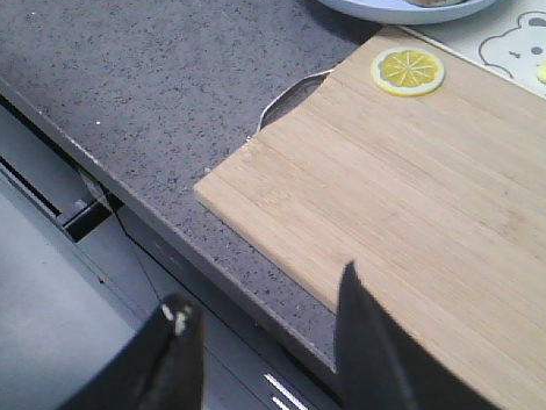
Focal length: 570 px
With the surface at column 375, row 162 set to zero depth, the surface at column 24, row 252 sits at 94.3 centimetres.
The depth of the surface at column 119, row 309 is 126.8 centimetres.
From where the picture was taken, the surface at column 343, row 95 is about 46.0 centimetres away.
Between the surface at column 278, row 238 and the surface at column 99, row 22, the one closer to the camera is the surface at column 278, row 238.
The surface at column 24, row 252 lies at a distance from the surface at column 99, row 22 of about 95.5 centimetres.
From the viewpoint of this photo, the surface at column 222, row 107 is 48.3 centimetres away.
